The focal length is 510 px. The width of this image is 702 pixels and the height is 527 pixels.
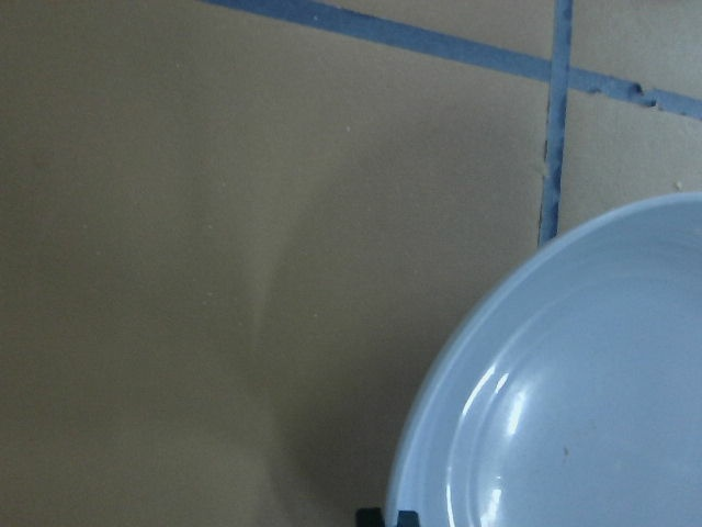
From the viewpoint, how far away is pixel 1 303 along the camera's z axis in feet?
0.52

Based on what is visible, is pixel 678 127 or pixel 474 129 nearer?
pixel 474 129

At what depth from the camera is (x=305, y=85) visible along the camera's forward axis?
0.622 ft

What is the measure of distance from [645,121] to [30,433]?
0.945 feet

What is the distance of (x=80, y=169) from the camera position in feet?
0.54

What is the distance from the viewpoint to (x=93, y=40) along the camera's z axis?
0.543 ft

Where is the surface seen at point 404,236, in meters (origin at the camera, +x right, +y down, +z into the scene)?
(0.021, -0.012, 0.204)

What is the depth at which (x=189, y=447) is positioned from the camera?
0.18 meters

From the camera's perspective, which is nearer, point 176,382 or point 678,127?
point 176,382

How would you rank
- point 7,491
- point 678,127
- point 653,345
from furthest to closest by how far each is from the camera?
1. point 678,127
2. point 653,345
3. point 7,491

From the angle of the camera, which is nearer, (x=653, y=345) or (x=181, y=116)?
(x=181, y=116)

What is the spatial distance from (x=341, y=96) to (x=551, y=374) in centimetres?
13.7

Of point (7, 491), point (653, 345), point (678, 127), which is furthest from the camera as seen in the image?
point (678, 127)

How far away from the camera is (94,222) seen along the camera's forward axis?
0.547ft

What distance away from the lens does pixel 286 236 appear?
0.19 metres

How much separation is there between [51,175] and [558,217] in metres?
0.20

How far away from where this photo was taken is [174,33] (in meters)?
0.17

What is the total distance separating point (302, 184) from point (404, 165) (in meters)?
0.04

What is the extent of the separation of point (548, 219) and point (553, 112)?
0.05 meters

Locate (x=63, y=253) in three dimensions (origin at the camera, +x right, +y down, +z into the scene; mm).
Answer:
(-93, -4, 164)

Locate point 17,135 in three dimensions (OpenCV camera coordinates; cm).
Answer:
(-10.5, -4.1, 15.9)

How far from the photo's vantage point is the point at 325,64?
0.19 meters

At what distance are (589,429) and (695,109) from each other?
0.18 metres
